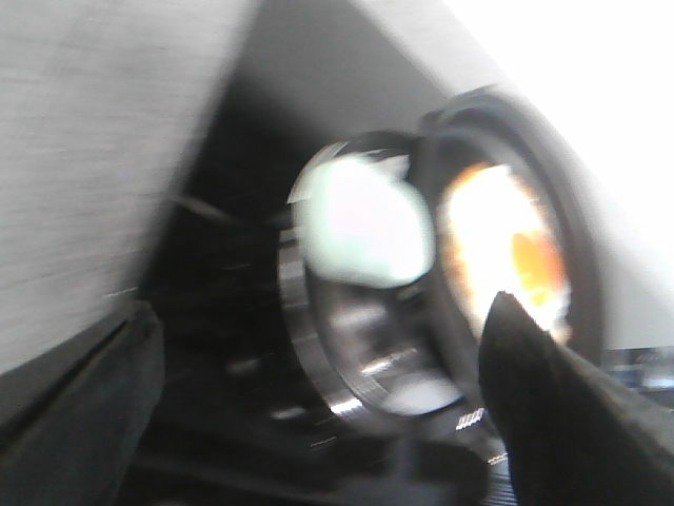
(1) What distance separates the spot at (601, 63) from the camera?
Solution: The depth is 0.496 meters.
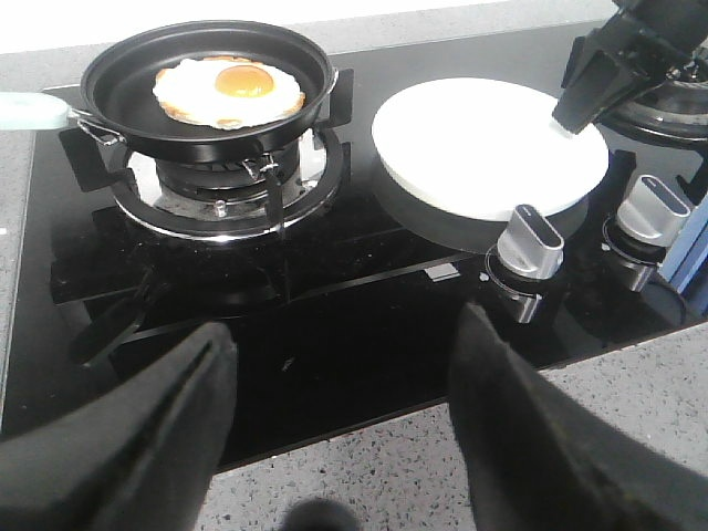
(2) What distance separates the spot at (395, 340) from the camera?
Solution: The depth is 0.317 meters.
